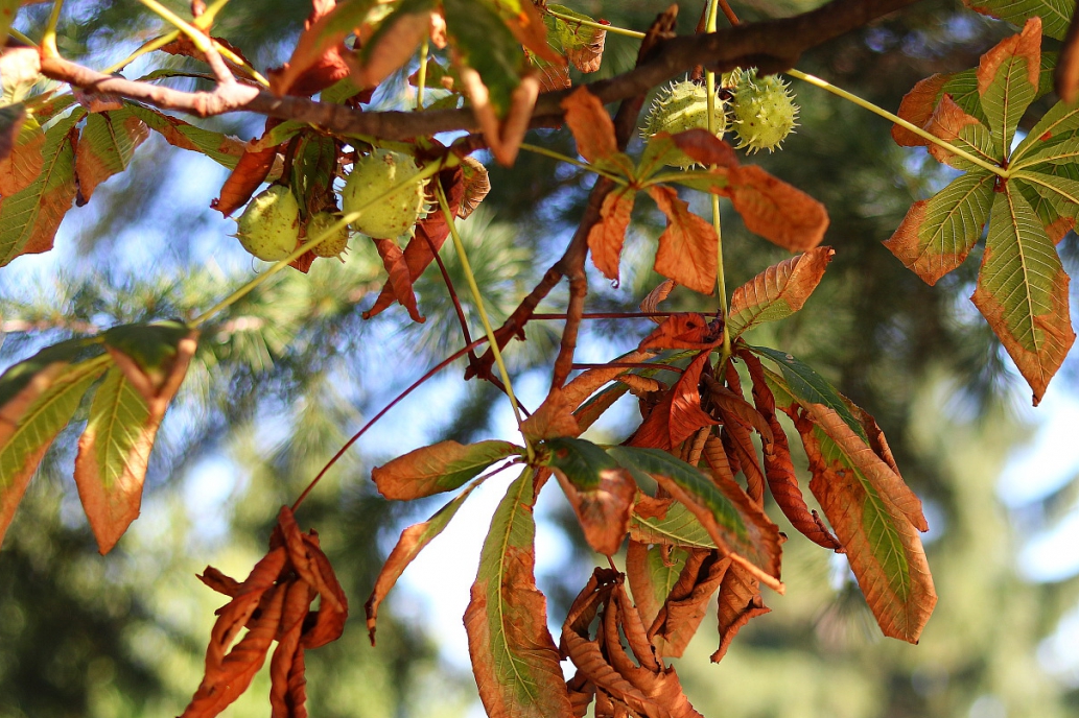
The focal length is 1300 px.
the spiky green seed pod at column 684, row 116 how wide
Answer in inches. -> Approx. 1.9 in
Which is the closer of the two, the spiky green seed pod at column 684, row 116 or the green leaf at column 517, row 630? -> The green leaf
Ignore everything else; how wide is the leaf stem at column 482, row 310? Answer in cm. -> Approx. 0.4 cm
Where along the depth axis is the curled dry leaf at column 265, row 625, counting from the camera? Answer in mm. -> Approx. 658 mm
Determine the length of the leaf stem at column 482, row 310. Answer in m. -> Approx. 0.150 m
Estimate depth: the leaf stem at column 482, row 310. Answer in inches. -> Approx. 25.4 in
